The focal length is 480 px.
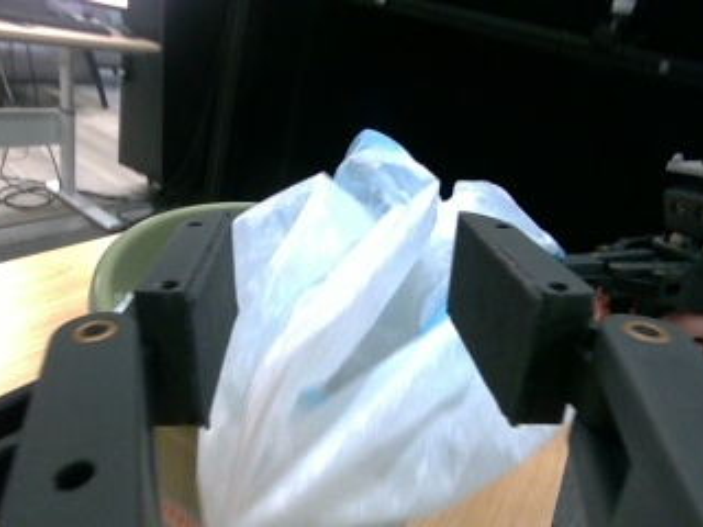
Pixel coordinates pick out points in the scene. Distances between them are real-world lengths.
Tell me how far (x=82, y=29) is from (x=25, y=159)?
1.02 m

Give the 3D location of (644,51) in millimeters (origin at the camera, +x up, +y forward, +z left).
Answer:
(450, 1053, -620)

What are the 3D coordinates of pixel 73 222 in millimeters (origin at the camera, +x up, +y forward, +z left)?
(166, 1860, 1135)

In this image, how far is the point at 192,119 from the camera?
1784mm

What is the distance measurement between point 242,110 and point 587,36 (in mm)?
1064

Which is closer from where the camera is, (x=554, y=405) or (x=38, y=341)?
(x=554, y=405)

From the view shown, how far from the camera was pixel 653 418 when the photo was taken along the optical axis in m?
0.06

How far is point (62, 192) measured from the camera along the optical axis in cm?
198.0

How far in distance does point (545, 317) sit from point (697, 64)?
1216 mm

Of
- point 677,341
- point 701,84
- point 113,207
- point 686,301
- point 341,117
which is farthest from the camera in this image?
point 113,207

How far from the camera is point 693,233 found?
33.0cm

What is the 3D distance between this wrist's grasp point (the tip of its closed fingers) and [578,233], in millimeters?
1234

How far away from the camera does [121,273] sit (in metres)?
0.23

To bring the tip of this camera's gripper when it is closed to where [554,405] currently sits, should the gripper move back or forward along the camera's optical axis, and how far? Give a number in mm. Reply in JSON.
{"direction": "back", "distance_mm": 22}

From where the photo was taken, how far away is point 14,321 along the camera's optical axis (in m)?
0.44

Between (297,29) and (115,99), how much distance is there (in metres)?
2.67

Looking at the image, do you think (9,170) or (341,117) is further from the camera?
(9,170)

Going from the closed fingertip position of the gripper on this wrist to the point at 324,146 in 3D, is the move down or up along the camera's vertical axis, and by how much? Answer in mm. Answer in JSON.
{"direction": "up", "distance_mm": 389}

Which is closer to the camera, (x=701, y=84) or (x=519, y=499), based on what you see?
(x=519, y=499)

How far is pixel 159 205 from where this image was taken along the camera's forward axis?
84.95 inches

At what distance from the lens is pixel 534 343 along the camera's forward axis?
0.08 m

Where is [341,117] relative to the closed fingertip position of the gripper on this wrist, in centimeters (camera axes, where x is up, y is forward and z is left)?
(46.2, 141.5, 3.0)

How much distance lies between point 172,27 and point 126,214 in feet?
2.76

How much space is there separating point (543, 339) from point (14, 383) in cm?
44.0

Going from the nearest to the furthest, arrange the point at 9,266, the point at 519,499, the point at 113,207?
the point at 519,499, the point at 9,266, the point at 113,207

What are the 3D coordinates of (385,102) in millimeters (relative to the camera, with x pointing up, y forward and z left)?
(475, 1411, -98)

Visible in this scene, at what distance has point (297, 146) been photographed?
65.20 inches
